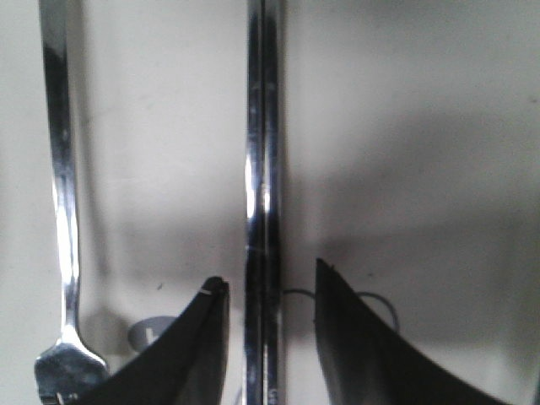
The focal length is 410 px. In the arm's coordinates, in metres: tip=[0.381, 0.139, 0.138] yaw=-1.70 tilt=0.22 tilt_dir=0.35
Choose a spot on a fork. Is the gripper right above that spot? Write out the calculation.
Fork: at (68, 369)
Spot straight below the gripper: (282, 284)
Offset right in the image ≈ -0.064 m
Offset up in the image ≈ -0.020 m
Image right, in the arm's axes = (cos(yaw), sin(yaw)) = (cos(-1.70), sin(-1.70)) = (-0.129, -0.992)
Image up, in the arm's axes = (-sin(yaw), cos(yaw)) = (0.992, -0.129)
Move = offset right × image right + offset up × image up = -0.064 × (-0.129, -0.992) + (-0.020) × (0.992, -0.129) = (-0.012, 0.066) m
Target = tip + move = (0.381, 0.139) + (-0.012, 0.066) = (0.369, 0.205) m
Distance to move = √((-0.012)² + 0.066²) = 0.067 m
Lined up (within 0.02 m)? 0.067 ≥ 0.02, so no
